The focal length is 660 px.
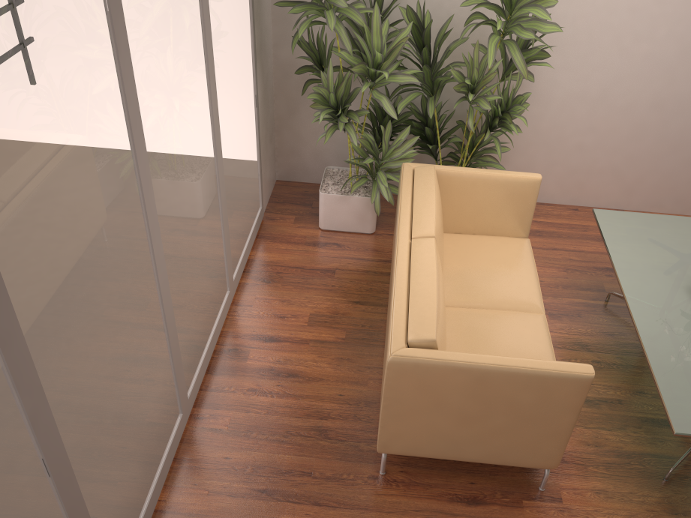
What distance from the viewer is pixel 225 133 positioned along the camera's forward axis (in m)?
3.77

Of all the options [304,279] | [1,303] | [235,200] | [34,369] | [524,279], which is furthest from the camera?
[304,279]

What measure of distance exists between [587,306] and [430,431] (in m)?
1.89

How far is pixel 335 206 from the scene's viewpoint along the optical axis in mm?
4837

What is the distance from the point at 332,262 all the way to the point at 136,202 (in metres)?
2.22

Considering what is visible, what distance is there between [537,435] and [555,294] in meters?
1.71

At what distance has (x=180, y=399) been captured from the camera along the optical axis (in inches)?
127

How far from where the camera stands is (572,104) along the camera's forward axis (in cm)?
496

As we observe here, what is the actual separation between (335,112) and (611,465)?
2705 mm

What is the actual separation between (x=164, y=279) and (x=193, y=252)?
441 millimetres

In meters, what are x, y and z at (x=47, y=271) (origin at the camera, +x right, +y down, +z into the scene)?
(-0.84, 0.04, 1.89)

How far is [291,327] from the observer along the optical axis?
13.3 feet

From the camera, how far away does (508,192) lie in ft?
13.5

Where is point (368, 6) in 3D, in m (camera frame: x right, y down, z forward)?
(0.16, -1.73, 4.73)

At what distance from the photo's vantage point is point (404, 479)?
10.4 ft

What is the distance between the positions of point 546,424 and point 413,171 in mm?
1818

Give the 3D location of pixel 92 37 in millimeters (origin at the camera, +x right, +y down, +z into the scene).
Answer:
(-769, -672, 2094)

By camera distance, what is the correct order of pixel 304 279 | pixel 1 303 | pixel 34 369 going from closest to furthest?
pixel 1 303 < pixel 34 369 < pixel 304 279

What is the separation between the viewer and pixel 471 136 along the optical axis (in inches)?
185

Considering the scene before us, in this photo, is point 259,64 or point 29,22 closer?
point 29,22

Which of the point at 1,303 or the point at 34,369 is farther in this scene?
the point at 34,369

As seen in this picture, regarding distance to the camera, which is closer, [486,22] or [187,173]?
[187,173]

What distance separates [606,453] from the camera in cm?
333
